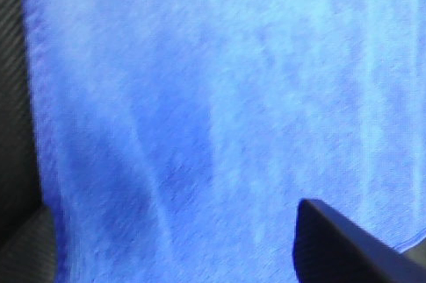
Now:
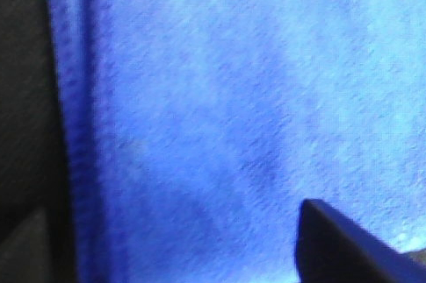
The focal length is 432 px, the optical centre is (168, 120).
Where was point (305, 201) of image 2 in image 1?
on the gripper
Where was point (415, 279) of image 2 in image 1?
on the gripper
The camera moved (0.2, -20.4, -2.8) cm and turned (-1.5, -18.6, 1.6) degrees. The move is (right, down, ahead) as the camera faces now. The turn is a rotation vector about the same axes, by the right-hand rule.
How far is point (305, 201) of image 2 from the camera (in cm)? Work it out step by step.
Match in image 1: it moves with the camera, so can't triangulate
Depth by eye ≈ 11.7 cm
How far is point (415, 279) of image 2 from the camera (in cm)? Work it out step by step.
Match in image 1: it moves with the camera, so can't triangulate
Depth by eye ≈ 7.8 cm
